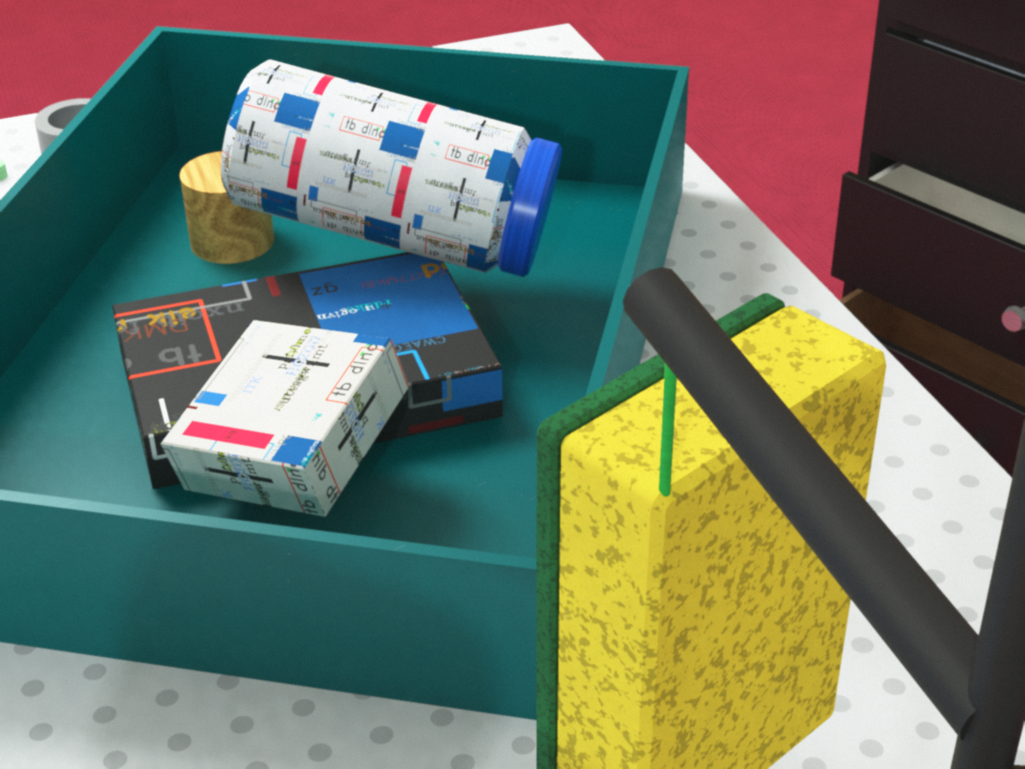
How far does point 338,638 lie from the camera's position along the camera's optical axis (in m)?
0.605

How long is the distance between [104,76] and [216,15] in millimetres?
291

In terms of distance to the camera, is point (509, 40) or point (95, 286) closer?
point (95, 286)

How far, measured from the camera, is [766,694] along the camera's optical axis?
0.380 metres

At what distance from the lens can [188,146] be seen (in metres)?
0.967

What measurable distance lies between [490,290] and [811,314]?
16.1cm

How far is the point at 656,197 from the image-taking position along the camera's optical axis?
78.1 centimetres

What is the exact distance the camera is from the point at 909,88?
1.827 metres

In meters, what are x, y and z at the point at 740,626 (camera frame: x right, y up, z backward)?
(0.049, -0.052, -0.355)

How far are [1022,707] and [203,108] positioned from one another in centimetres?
79.0

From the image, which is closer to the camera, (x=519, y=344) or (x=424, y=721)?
(x=424, y=721)

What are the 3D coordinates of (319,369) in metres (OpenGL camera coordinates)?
(-0.079, 0.006, -0.681)

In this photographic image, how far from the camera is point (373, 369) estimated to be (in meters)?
0.676

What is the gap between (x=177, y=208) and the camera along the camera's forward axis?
908 millimetres

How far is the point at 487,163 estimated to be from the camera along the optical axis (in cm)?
76.0

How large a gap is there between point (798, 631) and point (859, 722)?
0.809 ft

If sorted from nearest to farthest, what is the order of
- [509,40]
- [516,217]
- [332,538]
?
[332,538] < [516,217] < [509,40]
